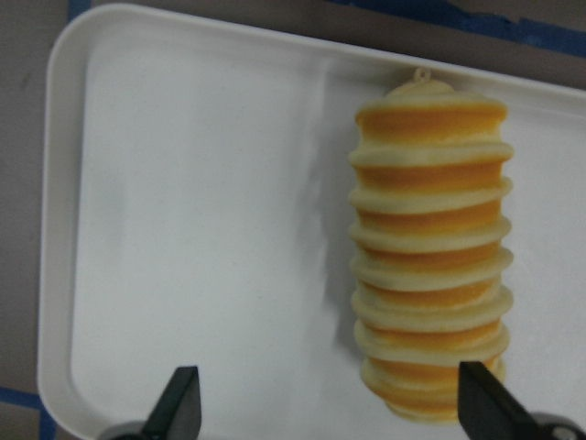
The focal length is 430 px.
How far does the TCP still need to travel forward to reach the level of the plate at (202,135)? 0.047m ahead.
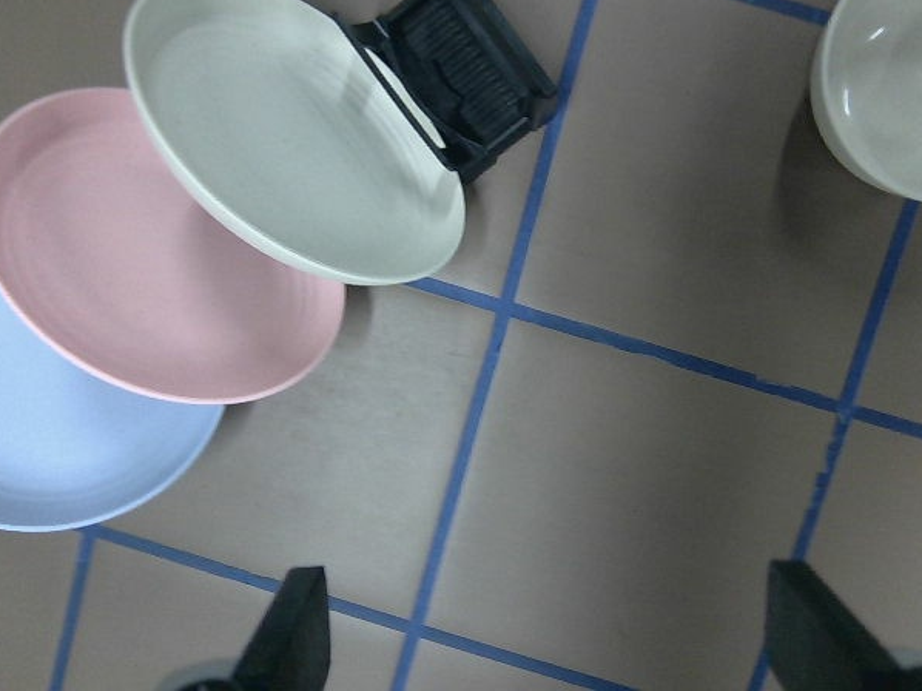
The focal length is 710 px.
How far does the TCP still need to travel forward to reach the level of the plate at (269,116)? 0.253m ahead.
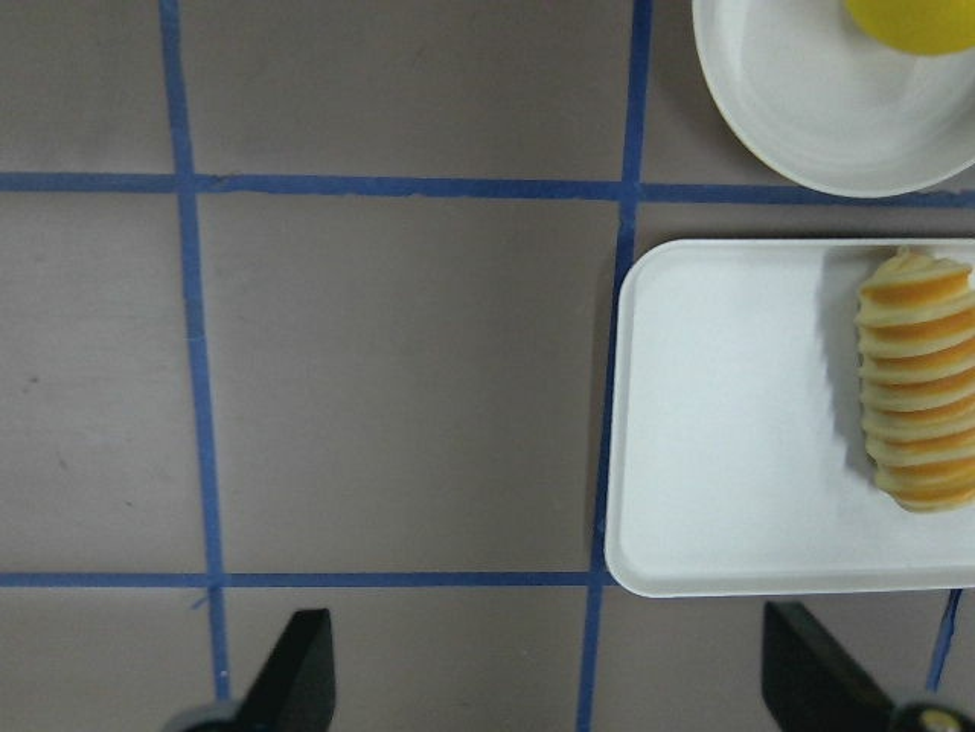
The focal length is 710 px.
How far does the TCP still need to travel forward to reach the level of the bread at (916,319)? 0.220m ahead.
